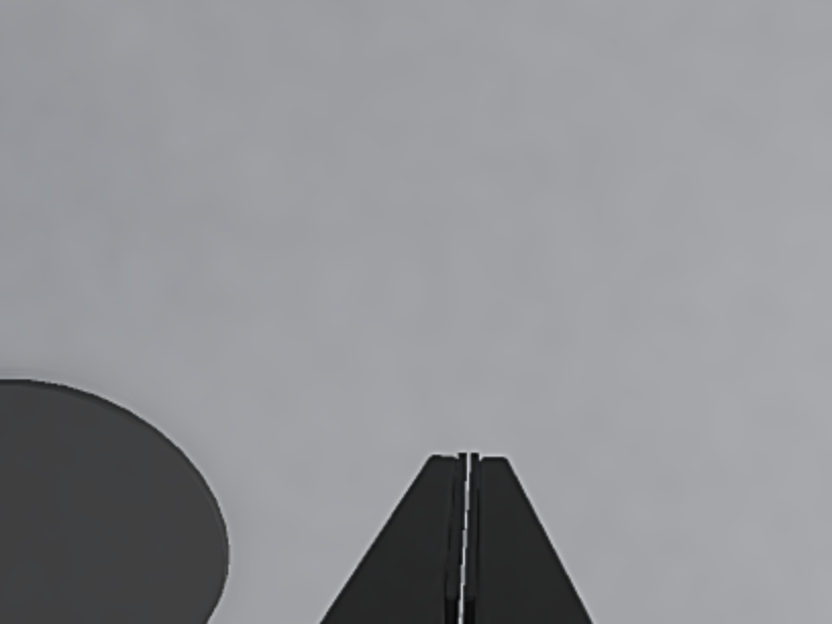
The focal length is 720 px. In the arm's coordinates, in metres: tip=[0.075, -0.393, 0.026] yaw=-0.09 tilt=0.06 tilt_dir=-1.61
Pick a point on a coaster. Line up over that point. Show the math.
Coaster: pixel (47, 529)
Spot straight below the gripper: (474, 356)
Gap right in the image ≈ -0.123 m
Gap up in the image ≈ -0.057 m
Image right, in the arm's axes = (cos(yaw), sin(yaw)) = (cos(-0.09), sin(-0.09)) = (0.996, -0.090)
Image up, in the arm's axes = (-sin(yaw), cos(yaw)) = (0.090, 0.996)
Move = gap right × image right + gap up × image up = -0.123 × (0.996, -0.090) + (-0.057) × (0.090, 0.996) = (-0.128, -0.046) m
Target = tip + move = (0.075, -0.393) + (-0.128, -0.046) = (-0.053, -0.439) m
Distance to move = √((-0.128)² + (-0.046)²) = 0.136 m
Lined up to begin with (within 0.02 m)? 0.136 ≥ 0.02, so no
